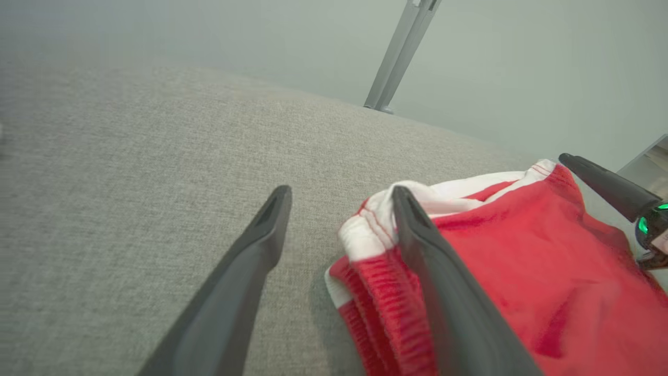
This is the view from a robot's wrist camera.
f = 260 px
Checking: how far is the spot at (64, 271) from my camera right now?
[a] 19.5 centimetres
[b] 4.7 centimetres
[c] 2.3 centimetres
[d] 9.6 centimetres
d
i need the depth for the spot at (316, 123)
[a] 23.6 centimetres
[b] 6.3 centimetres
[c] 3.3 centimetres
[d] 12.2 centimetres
a
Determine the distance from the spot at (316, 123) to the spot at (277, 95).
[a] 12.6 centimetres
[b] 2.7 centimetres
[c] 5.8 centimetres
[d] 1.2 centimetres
c
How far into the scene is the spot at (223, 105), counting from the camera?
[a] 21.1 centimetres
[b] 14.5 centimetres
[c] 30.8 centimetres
a
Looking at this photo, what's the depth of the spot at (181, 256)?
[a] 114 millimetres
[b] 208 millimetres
a
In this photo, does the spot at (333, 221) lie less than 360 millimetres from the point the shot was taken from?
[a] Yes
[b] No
a
